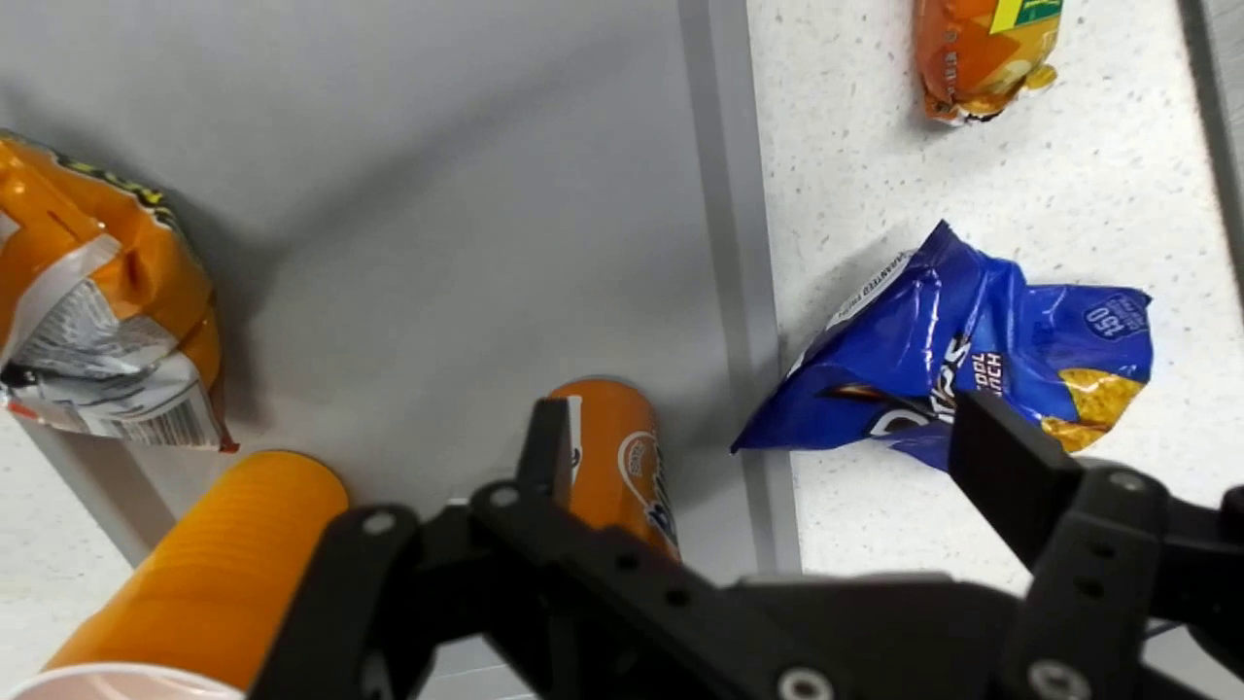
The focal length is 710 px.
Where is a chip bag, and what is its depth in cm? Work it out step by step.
Location: (957, 351)
Opposite edges: (820, 334), (1152, 366)
Span in the image = √((1152 − 820)² + (366 − 334)²) = 334 px
Actual span ≈ 12.4 cm
Depth = focal length × actual span ÷ span in the image = 710 × 12.4 ÷ 334 = 26.4 cm
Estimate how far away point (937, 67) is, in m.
0.243
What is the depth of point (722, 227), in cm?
27.7
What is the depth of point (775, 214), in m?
0.276
